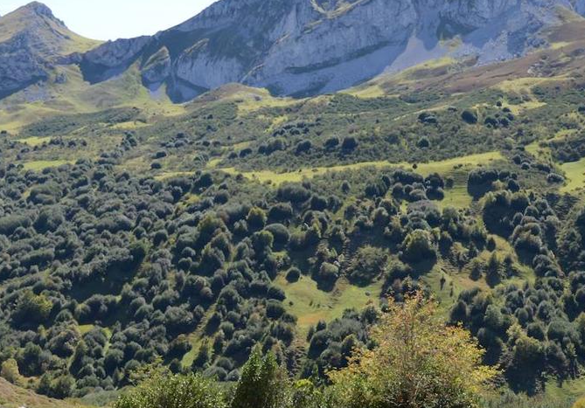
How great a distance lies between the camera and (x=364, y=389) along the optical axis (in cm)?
3594

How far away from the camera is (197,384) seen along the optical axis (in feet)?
87.8

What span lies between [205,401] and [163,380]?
85.1 inches

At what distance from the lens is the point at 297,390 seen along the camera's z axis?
141 feet

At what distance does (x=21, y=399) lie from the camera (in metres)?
42.9

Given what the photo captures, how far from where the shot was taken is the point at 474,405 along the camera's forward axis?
34.6m

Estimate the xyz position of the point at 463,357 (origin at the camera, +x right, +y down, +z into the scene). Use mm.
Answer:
(9902, 9001, 36006)

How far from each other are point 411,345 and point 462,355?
2970mm

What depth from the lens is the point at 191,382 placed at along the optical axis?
1056 inches

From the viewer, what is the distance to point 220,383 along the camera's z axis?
76513 mm

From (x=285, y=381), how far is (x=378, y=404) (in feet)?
27.7

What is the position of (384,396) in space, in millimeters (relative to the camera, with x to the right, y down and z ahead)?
(5230, 11090, 35321)

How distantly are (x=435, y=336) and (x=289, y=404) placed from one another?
1136cm

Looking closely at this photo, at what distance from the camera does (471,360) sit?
1437 inches

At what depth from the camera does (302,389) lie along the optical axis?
42938mm

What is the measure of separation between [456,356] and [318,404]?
381 inches

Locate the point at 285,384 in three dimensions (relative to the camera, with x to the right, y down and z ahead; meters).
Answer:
(-0.50, 12.30, 41.41)
